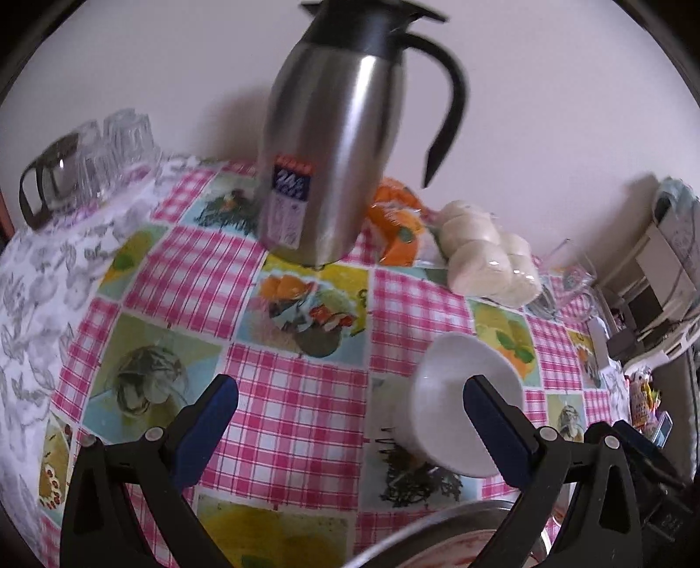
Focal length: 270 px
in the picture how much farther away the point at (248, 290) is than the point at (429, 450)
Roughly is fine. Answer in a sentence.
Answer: Subtracting the depth of the point at (429, 450) from that of the point at (248, 290) gives 0.10 meters.
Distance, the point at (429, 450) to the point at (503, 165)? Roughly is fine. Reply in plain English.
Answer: Straight-line distance, the point at (429, 450) to the point at (503, 165): 0.43 meters.
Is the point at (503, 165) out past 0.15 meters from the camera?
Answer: Yes
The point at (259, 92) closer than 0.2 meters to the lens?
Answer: No
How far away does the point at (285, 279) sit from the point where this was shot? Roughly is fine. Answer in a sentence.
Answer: The camera is separated from the point at (285, 279) by 0.26 meters.
